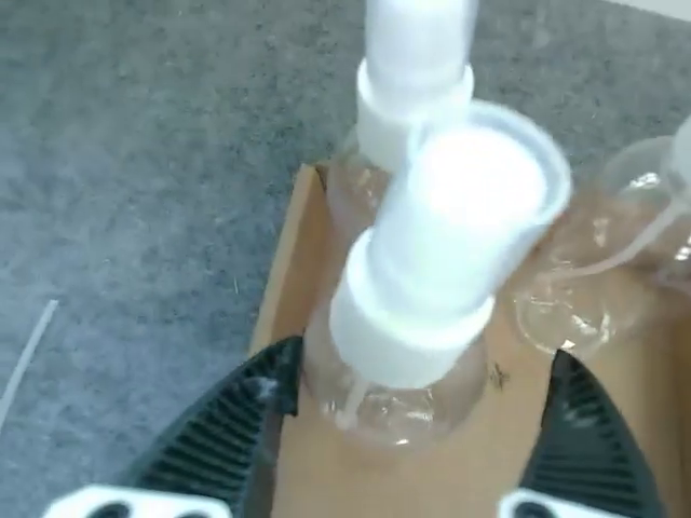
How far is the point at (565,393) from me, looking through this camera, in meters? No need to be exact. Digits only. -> 0.10
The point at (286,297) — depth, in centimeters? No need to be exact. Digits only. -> 17
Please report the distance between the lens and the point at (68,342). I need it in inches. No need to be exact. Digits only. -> 8
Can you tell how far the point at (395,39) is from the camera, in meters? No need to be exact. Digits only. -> 0.08
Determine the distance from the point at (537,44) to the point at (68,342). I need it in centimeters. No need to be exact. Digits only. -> 26
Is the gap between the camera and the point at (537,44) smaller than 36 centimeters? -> Yes
